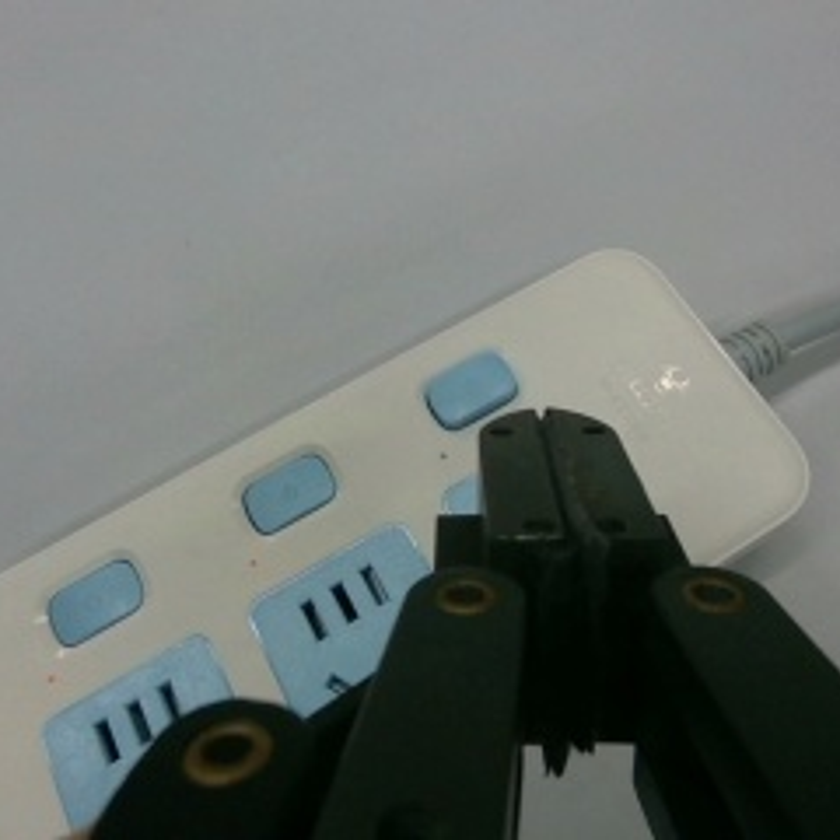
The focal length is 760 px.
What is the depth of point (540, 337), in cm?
16.3
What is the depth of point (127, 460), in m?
0.19
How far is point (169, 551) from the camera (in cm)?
14.9
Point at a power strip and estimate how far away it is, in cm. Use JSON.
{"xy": [215, 596], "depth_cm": 14.5}
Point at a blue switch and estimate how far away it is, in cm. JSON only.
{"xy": [99, 600], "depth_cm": 14.6}
